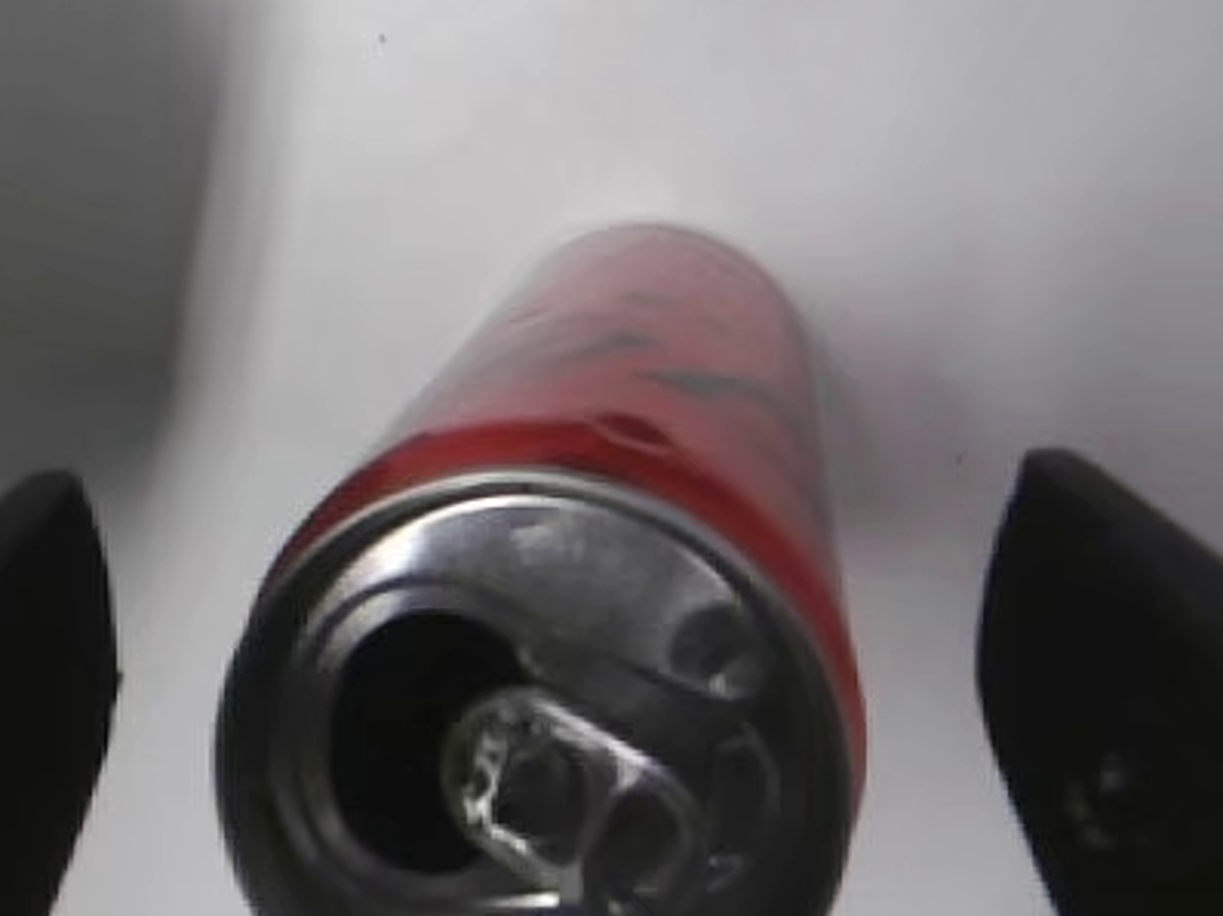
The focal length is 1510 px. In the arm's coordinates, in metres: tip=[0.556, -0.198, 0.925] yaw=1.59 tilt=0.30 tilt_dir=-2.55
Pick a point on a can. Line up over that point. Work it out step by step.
Can: pixel (542, 726)
Where the gripper would land: (550, 590)
Error right in the image ~ -0.001 m
Error up in the image ~ -0.011 m
Image right, in the arm's axes = (cos(yaw), sin(yaw)) = (cos(1.59), sin(1.59)) = (-0.019, 1.000)
Image up, in the arm's axes = (-sin(yaw), cos(yaw)) = (-1.000, -0.019)
Move = error right * image right + error up * image up = -0.001 * (-0.019, 1.000) + (-0.011) * (-1.000, -0.019) = (0.011, -0.001) m
Target = tip + move = (0.556, -0.198) + (0.011, -0.001) = (0.567, -0.199) m
Distance to move = sqrt(0.011**2 + (-0.001)**2) = 0.011 m
Already lined up (within 0.02 m)? 0.011 < 0.02, so yes
